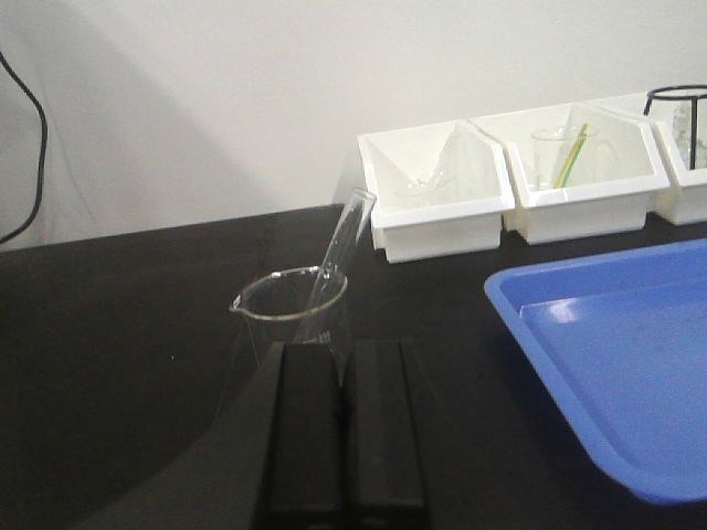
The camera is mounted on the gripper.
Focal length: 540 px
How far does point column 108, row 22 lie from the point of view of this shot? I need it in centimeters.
78.1 cm

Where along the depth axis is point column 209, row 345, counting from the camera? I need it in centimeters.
51.7 cm

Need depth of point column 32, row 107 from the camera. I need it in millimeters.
824 mm

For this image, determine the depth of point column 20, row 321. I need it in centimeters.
63.6 cm

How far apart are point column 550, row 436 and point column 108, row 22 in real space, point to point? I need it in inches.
30.1 in

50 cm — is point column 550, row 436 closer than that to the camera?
yes

